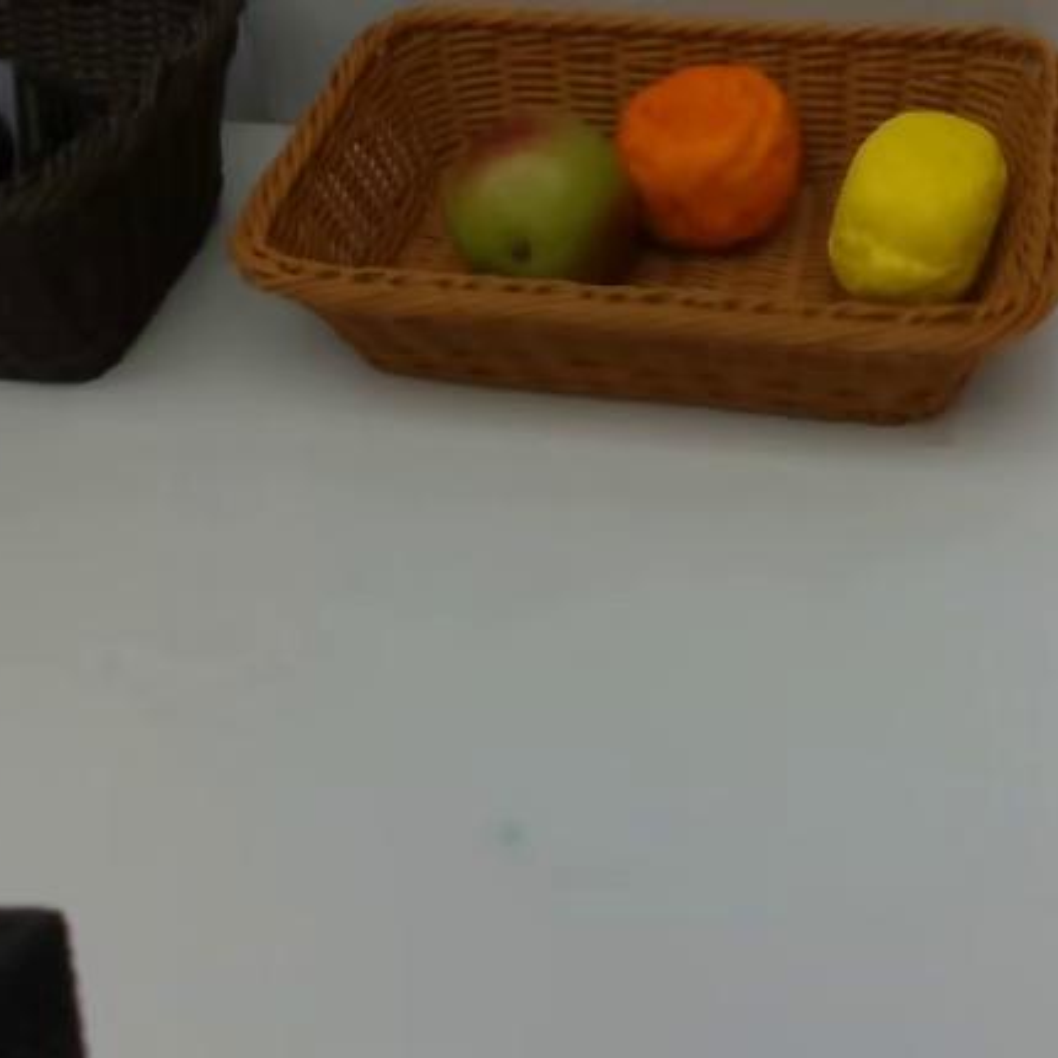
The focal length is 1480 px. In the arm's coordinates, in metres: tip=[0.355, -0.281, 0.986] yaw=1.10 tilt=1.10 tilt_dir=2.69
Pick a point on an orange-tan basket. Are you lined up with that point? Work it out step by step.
Orange-tan basket: at (655, 345)
Going straight down, the gripper lands: below the picture
Gap right in the picture ≈ -0.003 m
Gap up in the picture ≈ 0.353 m
Picture right, in the arm's axes = (cos(yaw), sin(yaw)) = (cos(1.10), sin(1.10)) = (0.454, 0.891)
Picture up, in the arm's axes = (-sin(yaw), cos(yaw)) = (-0.891, 0.454)
Move = gap right × picture right + gap up × picture up = -0.003 × (0.454, 0.891) + 0.353 × (-0.891, 0.454) = (-0.316, 0.158) m
New position = tip + move = (0.355, -0.281) + (-0.316, 0.158) = (0.039, -0.123) m
Length of the move = √((-0.316)² + 0.158²) = 0.353 m
Lined up (within 0.02 m)? 0.353 ≥ 0.02, so no
